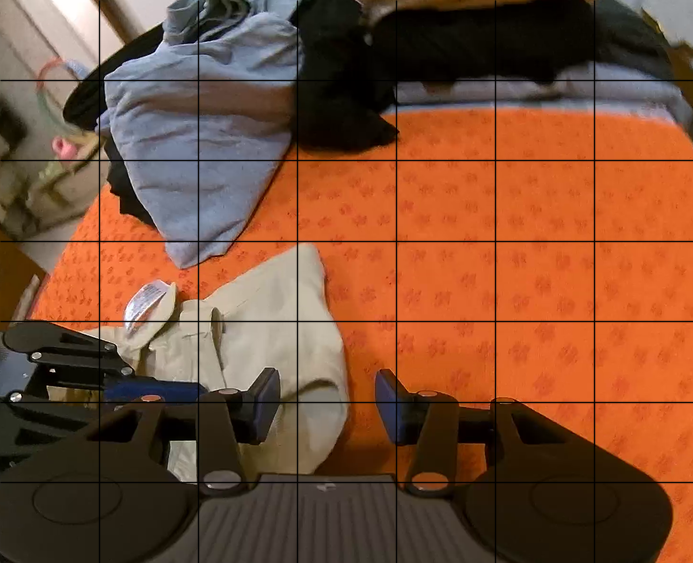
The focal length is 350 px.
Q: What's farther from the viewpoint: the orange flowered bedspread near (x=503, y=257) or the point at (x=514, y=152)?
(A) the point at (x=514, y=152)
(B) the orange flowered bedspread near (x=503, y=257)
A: (A) the point at (x=514, y=152)
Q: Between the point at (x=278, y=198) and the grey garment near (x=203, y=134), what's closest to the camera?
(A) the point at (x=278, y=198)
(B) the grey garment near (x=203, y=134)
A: (B) the grey garment near (x=203, y=134)
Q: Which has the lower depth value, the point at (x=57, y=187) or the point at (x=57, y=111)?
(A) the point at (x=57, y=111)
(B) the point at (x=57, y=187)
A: (A) the point at (x=57, y=111)
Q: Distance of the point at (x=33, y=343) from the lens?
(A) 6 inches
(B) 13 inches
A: (A) 6 inches
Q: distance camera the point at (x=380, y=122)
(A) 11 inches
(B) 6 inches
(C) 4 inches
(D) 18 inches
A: (A) 11 inches
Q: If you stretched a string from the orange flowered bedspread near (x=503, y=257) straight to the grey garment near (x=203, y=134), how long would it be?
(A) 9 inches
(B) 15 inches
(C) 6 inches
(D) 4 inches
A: (A) 9 inches
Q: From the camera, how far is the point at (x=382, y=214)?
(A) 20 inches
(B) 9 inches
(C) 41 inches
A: (B) 9 inches
